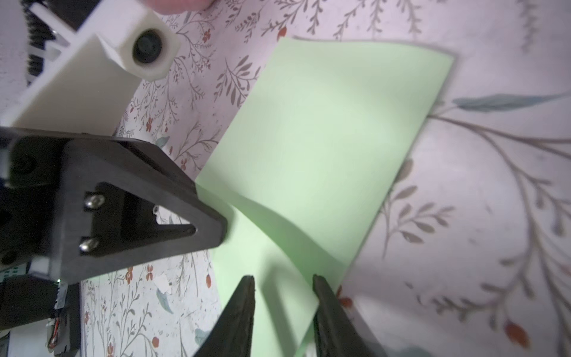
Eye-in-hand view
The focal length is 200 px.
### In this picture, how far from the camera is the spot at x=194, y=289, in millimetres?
About 152 mm

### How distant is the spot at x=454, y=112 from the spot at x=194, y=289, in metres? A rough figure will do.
About 0.19 m

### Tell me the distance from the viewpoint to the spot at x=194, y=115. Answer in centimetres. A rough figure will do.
About 19 cm

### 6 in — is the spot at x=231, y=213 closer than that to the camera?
Yes

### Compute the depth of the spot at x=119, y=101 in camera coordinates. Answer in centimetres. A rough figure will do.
About 12 cm

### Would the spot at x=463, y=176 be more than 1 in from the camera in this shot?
Yes

